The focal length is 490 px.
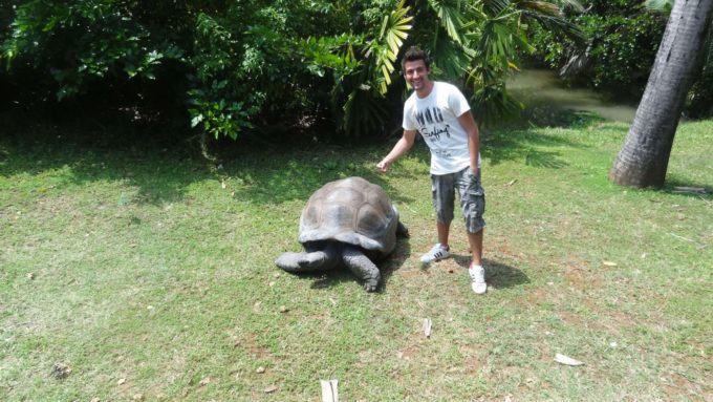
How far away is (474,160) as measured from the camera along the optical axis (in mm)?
3494

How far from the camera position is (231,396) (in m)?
2.91

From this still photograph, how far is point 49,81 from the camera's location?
6305mm

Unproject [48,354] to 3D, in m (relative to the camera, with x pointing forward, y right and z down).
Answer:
(3.21, -2.03, 1.01)

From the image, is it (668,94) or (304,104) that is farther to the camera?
(304,104)

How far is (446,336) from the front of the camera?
3.36m

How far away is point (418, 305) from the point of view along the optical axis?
3.68m

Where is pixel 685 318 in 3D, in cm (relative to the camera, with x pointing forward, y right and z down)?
(349, 236, 84)

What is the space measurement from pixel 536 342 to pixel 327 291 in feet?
5.17

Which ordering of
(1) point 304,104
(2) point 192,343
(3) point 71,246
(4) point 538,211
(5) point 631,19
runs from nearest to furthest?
(2) point 192,343 < (3) point 71,246 < (4) point 538,211 < (1) point 304,104 < (5) point 631,19

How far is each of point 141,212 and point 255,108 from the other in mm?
1755

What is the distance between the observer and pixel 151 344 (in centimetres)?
330

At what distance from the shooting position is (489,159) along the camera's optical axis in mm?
6918

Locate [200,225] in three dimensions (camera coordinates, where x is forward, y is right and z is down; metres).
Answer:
(4.84, -1.55, 0.24)

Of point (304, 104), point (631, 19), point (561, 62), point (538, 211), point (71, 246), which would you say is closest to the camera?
point (71, 246)

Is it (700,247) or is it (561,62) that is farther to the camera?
(561,62)

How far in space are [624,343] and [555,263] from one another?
1055mm

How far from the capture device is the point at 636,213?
16.8ft

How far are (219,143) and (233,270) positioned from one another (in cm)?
297

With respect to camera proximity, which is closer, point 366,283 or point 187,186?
point 366,283

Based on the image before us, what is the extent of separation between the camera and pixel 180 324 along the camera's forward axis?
3486 millimetres

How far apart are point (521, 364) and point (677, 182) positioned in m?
4.27

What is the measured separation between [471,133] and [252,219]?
250 centimetres
